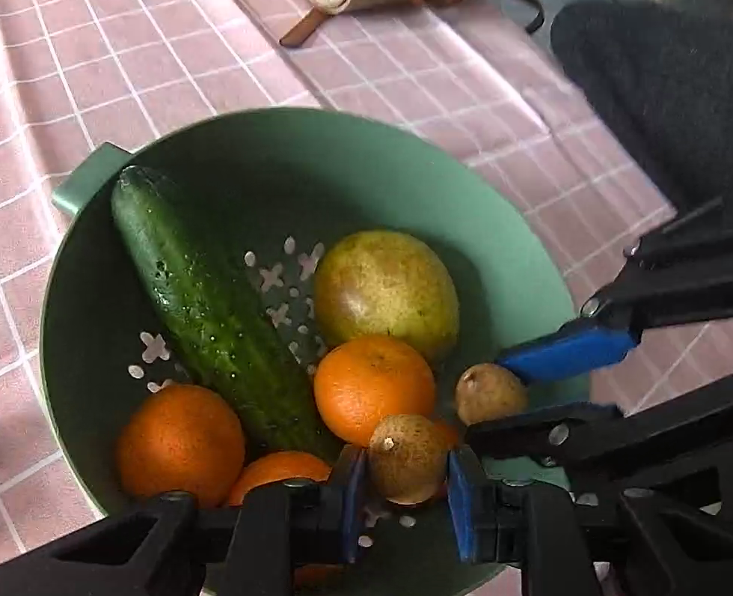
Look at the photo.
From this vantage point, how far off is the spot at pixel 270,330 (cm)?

Roughly 19.6cm.

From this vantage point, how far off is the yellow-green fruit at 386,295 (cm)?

Roughly 21.4cm.

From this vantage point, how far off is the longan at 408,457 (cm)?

Roughly 13.9cm.

